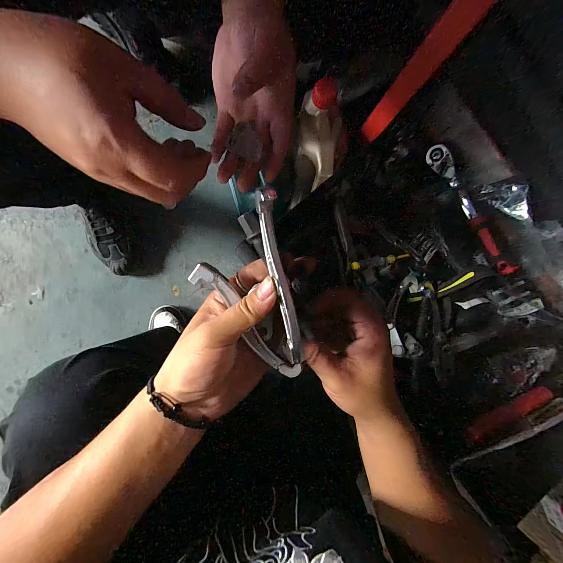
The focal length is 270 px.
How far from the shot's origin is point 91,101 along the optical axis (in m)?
0.163

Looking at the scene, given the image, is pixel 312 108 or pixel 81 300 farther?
pixel 81 300

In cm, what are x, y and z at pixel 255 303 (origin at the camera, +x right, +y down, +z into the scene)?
(-1.9, 1.5, 19.6)

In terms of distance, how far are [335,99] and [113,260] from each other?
601mm

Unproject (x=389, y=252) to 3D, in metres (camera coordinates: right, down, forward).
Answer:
(0.199, -0.053, 0.502)

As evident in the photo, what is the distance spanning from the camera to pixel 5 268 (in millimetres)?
676

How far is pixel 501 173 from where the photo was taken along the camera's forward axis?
441 millimetres

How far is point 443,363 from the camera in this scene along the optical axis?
0.461 m

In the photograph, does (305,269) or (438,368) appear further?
(438,368)

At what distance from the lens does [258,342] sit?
239 mm

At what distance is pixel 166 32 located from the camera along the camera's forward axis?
0.642m

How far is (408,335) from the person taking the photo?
46.0 cm

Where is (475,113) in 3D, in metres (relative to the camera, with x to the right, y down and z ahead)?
(0.315, -0.272, 0.442)

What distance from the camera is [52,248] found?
688 mm

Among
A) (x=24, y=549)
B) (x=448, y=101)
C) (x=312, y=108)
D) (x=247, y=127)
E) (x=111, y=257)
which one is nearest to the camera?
(x=24, y=549)

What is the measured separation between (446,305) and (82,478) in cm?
52.7

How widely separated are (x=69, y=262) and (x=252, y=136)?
654 mm

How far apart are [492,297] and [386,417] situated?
343mm

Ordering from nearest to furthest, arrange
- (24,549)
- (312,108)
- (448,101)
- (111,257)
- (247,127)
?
(24,549) → (247,127) → (448,101) → (312,108) → (111,257)

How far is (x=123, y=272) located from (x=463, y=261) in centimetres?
74.1

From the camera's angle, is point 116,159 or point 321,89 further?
point 321,89

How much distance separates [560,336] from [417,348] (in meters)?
0.291

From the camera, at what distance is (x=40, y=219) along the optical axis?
0.689m
